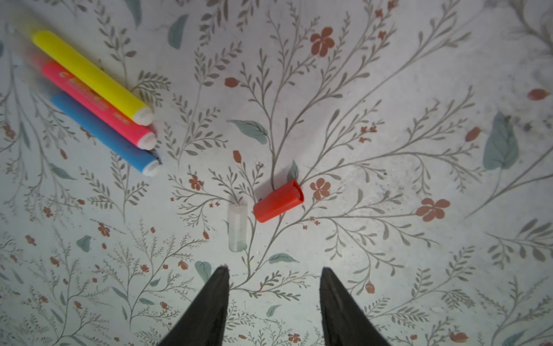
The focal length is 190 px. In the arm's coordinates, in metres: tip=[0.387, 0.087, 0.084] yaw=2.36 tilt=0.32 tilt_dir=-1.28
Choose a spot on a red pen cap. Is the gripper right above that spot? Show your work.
Red pen cap: at (285, 198)
Going straight down, the gripper lands at: (295, 208)
Offset right in the picture ≈ -0.006 m
Offset up in the picture ≈ 0.014 m
Picture right, in the arm's axes = (cos(yaw), sin(yaw)) = (cos(2.36), sin(2.36)) = (-0.710, 0.704)
Picture up, in the arm's axes = (-sin(yaw), cos(yaw)) = (-0.704, -0.710)
Move = offset right × picture right + offset up × picture up = -0.006 × (-0.710, 0.704) + 0.014 × (-0.704, -0.710) = (-0.006, -0.014) m
Target = tip + move = (0.387, 0.087) + (-0.006, -0.014) = (0.381, 0.073) m
Length of the move = √((-0.006)² + (-0.014)²) = 0.015 m
Lined up (within 0.02 m)? 0.015 < 0.02, so yes
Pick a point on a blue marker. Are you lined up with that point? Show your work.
Blue marker: at (137, 156)
Going straight down, the gripper lands at: (295, 208)
Offset right in the picture ≈ -0.129 m
Offset up in the picture ≈ 0.037 m
Picture right, in the arm's axes = (cos(yaw), sin(yaw)) = (cos(2.36), sin(2.36)) = (-0.710, 0.704)
Picture up, in the arm's axes = (-sin(yaw), cos(yaw)) = (-0.704, -0.710)
Move = offset right × picture right + offset up × picture up = -0.129 × (-0.710, 0.704) + 0.037 × (-0.704, -0.710) = (0.066, -0.117) m
Target = tip + move = (0.387, 0.087) + (0.066, -0.117) = (0.453, -0.030) m
Length of the move = √(0.066² + (-0.117)²) = 0.134 m
Lined up (within 0.02 m)? 0.134 ≥ 0.02, so no
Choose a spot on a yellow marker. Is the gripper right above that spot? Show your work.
Yellow marker: at (77, 69)
Going straight down, the gripper lands at: (295, 208)
Offset right in the picture ≈ -0.164 m
Offset up in the picture ≈ 0.098 m
Picture right, in the arm's axes = (cos(yaw), sin(yaw)) = (cos(2.36), sin(2.36)) = (-0.710, 0.704)
Picture up, in the arm's axes = (-sin(yaw), cos(yaw)) = (-0.704, -0.710)
Move = offset right × picture right + offset up × picture up = -0.164 × (-0.710, 0.704) + 0.098 × (-0.704, -0.710) = (0.047, -0.185) m
Target = tip + move = (0.387, 0.087) + (0.047, -0.185) = (0.434, -0.098) m
Length of the move = √(0.047² + (-0.185)²) = 0.191 m
Lined up (within 0.02 m)? 0.191 ≥ 0.02, so no
